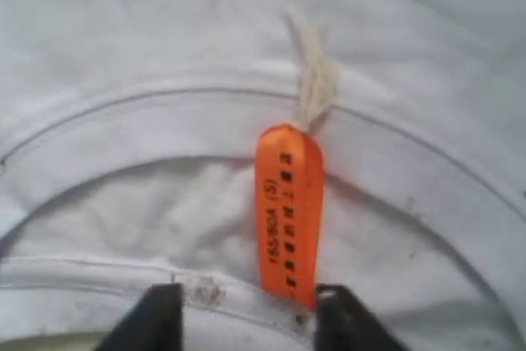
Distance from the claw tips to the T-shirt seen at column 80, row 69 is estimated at 9.1 centimeters.
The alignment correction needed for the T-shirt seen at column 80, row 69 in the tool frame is 4.8 centimeters left and 3.9 centimeters up.
